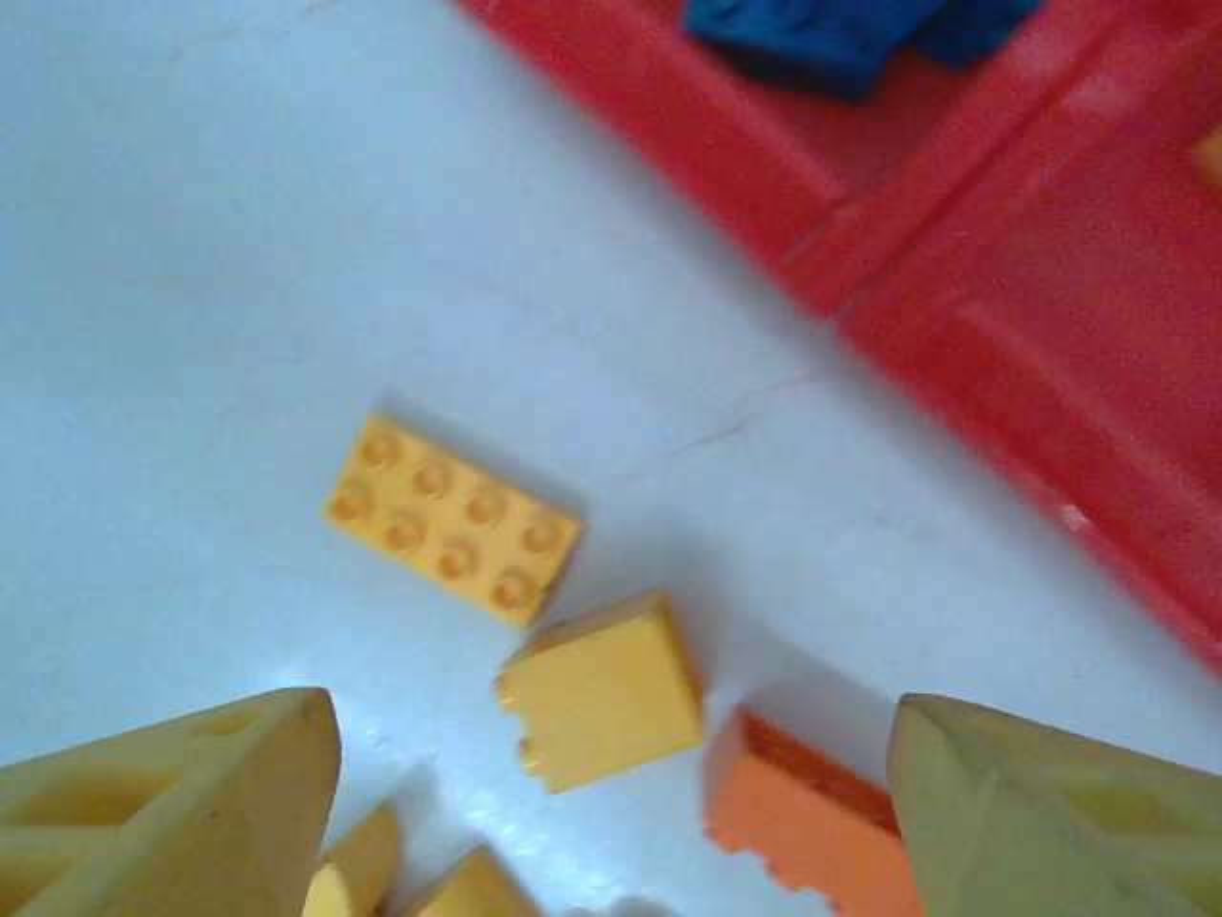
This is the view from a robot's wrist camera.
Prompt: If the camera swivels sideways, in which direction, right or left, does the yellow brick located at 409,497 get centred before it is lost?
Response: Left

Prompt: To crop away whatever lies beyond the orange block located at 783,801, on the side opposite the yellow brick located at 409,497, which edge of the image would you trim, left or right?
Response: Right

Prompt: If a horizontal line swept up the image from its bottom edge, which would it touch first, the yellow brick located at 409,497 or the orange block located at 783,801?
Response: The orange block

